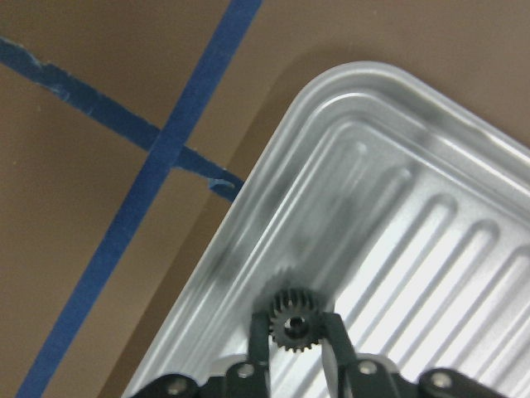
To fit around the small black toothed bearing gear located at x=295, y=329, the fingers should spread 2 cm.
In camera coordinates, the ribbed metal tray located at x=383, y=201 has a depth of 15 cm.
